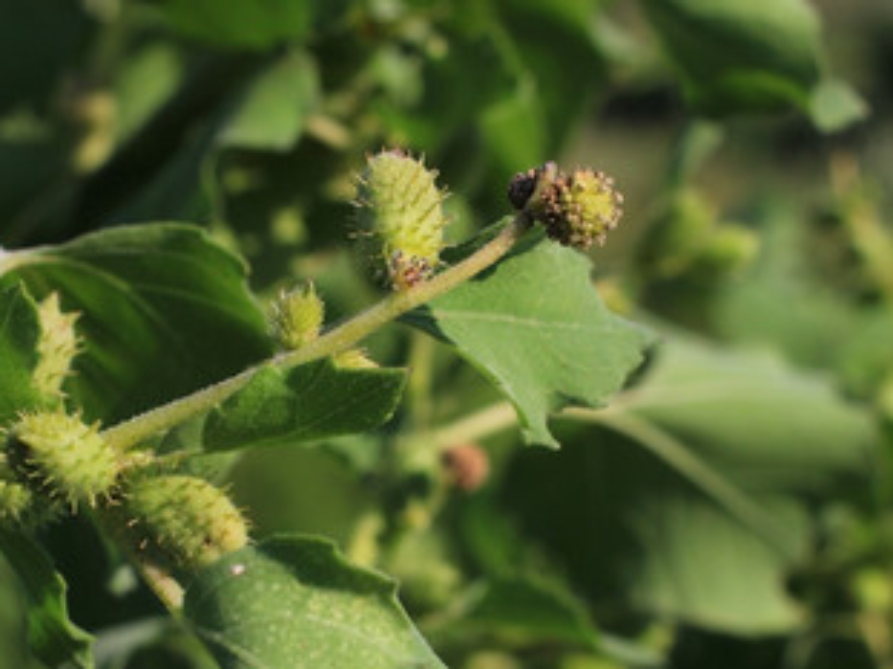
Tell me how far into the scene the plant stem at pixel (323, 343) sits, measured from the camera. [centimeters] Use a full sentence. Measured from the camera, the plant stem at pixel (323, 343) is 33.1 cm away.
Can you tell how far the surface at (294, 4) is from the camera, in centimeters? Use a full sentence. From the lens, the surface at (294, 4) is about 47.7 cm away.
Which one is closer up, the surface at (119, 288) or the plant bud at pixel (179, 521)? Use a full sentence. Comparing the surface at (119, 288) and the plant bud at pixel (179, 521), the smaller distance from the camera belongs to the plant bud at pixel (179, 521).
delta depth the surface at (196, 331) vs the surface at (231, 561), in centimeters? Use a full sentence. The camera's distance to the surface at (196, 331) is greater than its distance to the surface at (231, 561) by 7.6 cm.
